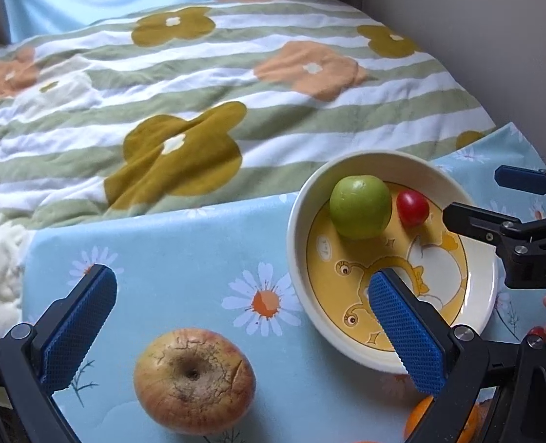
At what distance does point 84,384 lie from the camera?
0.573ft

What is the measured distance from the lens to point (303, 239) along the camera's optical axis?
0.238 m

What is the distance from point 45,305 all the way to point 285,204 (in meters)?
0.237

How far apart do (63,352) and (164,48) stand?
2.733 feet

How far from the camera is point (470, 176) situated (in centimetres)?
31.5

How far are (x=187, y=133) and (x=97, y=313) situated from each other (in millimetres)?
482

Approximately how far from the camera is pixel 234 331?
0.705ft

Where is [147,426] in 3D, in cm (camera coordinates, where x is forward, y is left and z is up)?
(16.9, 8.5, -15.6)

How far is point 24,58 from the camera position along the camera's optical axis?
0.617 m

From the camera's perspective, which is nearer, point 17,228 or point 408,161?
point 408,161

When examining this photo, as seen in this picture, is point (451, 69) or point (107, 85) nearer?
point (107, 85)

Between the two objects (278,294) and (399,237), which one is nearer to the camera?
(278,294)

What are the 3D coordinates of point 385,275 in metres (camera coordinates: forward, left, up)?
(0.110, -0.044, -0.022)

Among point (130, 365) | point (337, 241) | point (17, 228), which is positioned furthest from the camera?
point (17, 228)

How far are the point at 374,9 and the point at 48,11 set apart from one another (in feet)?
4.852

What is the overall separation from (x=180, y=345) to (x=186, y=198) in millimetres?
339

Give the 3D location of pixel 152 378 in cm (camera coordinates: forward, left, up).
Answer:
(14.0, 6.3, -8.9)

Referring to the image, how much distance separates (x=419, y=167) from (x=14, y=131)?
833 mm

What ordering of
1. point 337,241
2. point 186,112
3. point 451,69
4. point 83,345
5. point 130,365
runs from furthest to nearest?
point 451,69 → point 186,112 → point 337,241 → point 130,365 → point 83,345

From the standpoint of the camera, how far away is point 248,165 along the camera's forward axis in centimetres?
51.0

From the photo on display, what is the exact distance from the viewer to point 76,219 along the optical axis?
44.1 centimetres

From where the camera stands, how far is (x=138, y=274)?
0.227 metres

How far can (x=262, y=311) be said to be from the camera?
22.5 centimetres
